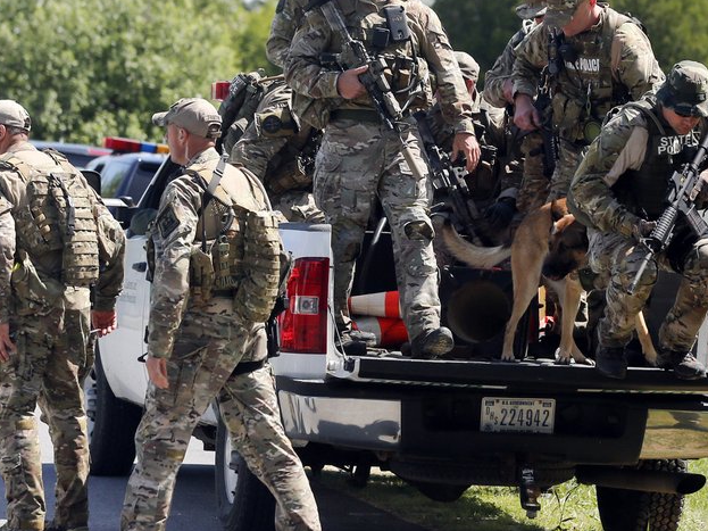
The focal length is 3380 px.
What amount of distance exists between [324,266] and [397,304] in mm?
2130

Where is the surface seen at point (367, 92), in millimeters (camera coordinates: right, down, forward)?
(64, -816, 15994)

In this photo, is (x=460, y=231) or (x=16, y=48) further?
(x=16, y=48)

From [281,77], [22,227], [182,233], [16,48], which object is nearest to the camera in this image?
[182,233]

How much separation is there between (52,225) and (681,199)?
304 centimetres

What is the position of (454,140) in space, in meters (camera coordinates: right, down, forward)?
(0.50, -0.62, 16.76)

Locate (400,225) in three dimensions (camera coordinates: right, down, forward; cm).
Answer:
(22, -18, 1573)

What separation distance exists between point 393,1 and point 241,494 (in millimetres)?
2609

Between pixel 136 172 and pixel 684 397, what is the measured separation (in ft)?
40.4

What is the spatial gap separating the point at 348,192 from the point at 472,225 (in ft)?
4.01

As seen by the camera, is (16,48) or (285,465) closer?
(285,465)

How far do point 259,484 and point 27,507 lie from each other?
1052mm

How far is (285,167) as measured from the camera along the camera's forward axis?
731 inches

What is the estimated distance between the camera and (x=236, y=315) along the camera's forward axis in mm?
13401

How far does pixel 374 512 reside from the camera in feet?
59.3

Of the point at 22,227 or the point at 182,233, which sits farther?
the point at 22,227

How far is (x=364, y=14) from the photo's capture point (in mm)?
16377

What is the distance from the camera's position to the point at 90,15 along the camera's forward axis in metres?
65.5

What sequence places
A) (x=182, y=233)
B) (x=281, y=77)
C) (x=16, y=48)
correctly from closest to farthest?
(x=182, y=233), (x=281, y=77), (x=16, y=48)

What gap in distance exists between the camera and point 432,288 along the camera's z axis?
15254 mm

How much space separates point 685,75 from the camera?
1408cm

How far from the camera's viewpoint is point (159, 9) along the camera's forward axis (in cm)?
6777

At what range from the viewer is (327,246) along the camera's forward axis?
567 inches
